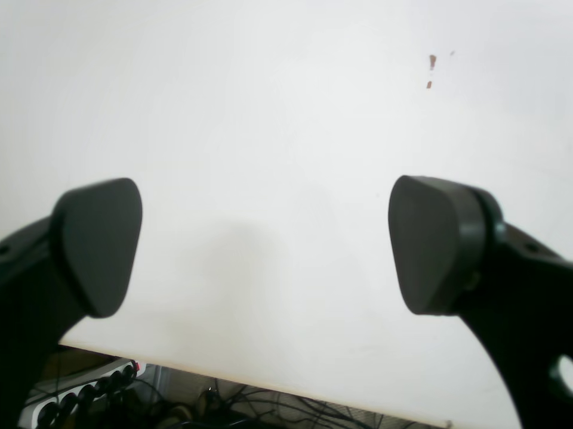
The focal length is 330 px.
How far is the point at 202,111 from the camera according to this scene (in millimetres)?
229

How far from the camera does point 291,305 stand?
0.176 meters

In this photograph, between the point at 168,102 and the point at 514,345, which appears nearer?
the point at 514,345

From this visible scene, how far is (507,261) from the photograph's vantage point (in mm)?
65

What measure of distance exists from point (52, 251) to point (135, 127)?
0.196 meters

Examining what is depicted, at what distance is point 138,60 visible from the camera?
0.254 meters

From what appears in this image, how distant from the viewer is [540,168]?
0.552 feet

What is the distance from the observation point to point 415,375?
152 mm

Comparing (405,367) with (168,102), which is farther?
(168,102)

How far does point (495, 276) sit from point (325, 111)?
6.18 inches

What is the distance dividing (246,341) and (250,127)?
13.4cm

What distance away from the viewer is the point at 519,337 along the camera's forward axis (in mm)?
63

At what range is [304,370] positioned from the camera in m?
0.165

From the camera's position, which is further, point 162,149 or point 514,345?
point 162,149

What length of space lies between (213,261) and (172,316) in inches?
1.57

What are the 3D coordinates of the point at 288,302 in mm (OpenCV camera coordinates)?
(1, 48, 177)

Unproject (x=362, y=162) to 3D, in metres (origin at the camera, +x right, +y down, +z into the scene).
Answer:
(0.043, -0.030, 0.188)
